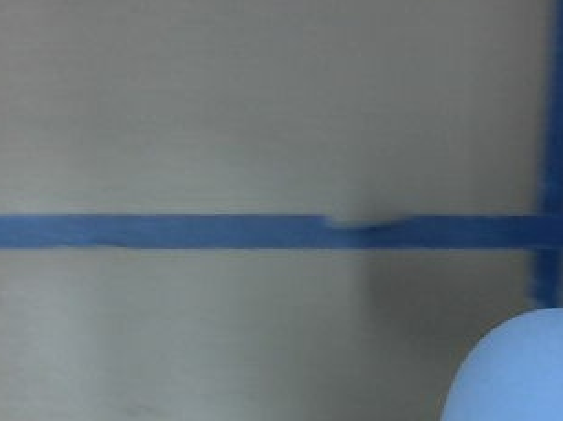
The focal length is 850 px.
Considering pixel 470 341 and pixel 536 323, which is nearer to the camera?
pixel 536 323

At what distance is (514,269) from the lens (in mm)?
244

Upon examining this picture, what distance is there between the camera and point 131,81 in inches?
9.78

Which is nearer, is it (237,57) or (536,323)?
(536,323)

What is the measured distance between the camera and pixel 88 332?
0.259 meters

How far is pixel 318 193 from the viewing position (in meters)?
0.247

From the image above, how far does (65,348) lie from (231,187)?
0.071 meters

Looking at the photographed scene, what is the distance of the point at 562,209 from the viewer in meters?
0.240

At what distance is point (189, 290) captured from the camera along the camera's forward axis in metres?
0.254

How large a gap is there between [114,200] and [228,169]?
3.4 centimetres

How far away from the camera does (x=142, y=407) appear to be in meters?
0.261

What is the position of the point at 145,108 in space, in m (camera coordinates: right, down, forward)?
(-0.038, -0.028, 0.249)

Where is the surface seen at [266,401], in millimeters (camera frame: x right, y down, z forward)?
(-5, 58, 256)

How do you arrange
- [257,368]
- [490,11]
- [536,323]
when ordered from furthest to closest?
[257,368] → [490,11] → [536,323]

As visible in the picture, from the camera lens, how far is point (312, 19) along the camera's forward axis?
241mm

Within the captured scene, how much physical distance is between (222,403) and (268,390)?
0.015 m

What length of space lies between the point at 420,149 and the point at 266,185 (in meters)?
0.045

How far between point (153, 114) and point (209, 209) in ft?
0.102

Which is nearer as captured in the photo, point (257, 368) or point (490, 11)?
point (490, 11)

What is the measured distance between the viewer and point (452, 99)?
0.239m

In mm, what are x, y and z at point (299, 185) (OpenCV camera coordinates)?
(5, -7, 247)

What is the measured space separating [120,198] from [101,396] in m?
0.061

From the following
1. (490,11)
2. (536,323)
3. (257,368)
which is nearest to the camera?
(536,323)
